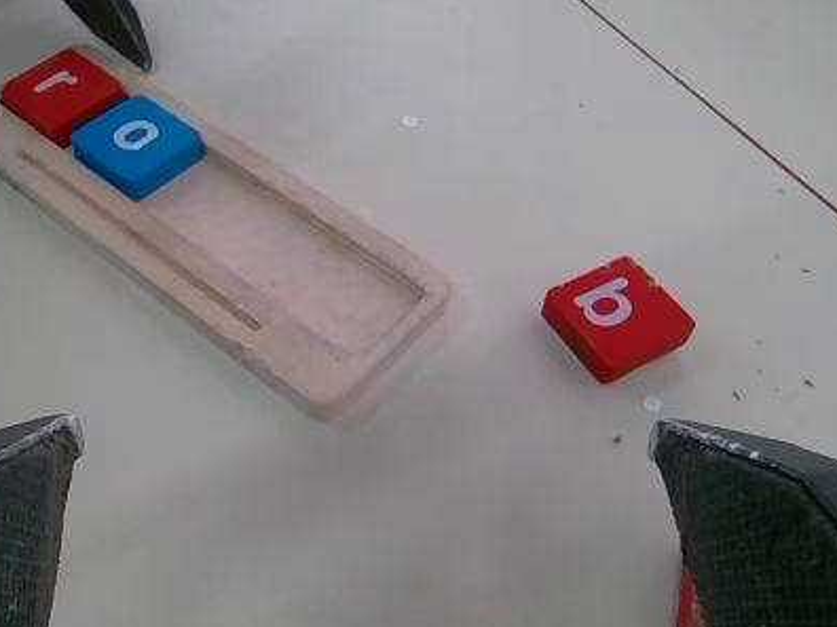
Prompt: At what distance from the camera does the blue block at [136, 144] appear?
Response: 26 cm

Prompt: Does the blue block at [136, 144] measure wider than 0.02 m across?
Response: Yes

